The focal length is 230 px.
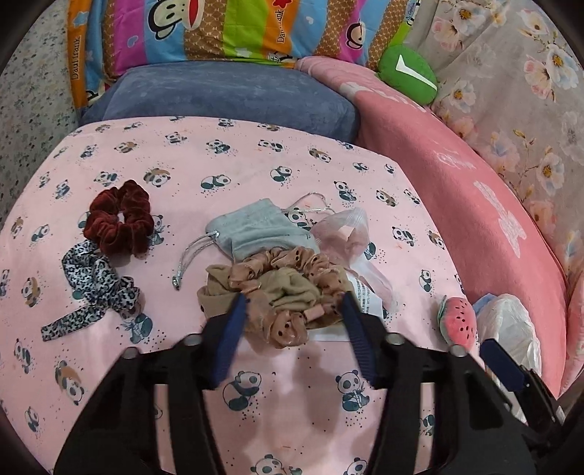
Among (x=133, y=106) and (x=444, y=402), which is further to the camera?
(x=133, y=106)

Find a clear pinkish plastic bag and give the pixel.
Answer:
[343, 230]

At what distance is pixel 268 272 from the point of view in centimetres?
13.7

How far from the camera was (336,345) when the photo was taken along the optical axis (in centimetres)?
16.5

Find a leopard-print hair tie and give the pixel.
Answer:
(95, 285)

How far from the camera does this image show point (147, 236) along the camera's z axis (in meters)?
0.166

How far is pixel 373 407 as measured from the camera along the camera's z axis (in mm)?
137

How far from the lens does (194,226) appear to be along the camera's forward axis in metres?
0.192

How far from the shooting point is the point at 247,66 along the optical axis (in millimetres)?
631

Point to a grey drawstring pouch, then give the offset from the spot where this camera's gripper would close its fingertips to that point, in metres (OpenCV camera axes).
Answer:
[259, 228], offset (-0.028, -0.042, 0.061)

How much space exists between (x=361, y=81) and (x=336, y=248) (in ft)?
2.652

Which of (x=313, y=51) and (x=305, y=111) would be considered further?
(x=313, y=51)

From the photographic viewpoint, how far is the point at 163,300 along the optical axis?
5.80 inches

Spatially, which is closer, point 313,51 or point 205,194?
point 205,194

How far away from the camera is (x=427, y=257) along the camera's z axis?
0.261 meters

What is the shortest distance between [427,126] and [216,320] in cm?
79.5

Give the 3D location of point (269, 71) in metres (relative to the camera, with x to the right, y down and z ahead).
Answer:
(-0.084, -0.595, 0.647)

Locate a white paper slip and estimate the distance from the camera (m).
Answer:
[369, 292], 0.181 m

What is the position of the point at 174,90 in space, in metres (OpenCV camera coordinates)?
(-0.260, -0.322, 0.366)

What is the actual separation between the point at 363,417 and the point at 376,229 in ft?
0.676

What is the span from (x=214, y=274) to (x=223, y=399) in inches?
3.51

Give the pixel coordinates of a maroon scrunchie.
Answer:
(120, 219)

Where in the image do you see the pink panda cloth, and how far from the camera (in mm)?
(256,154), 280 mm
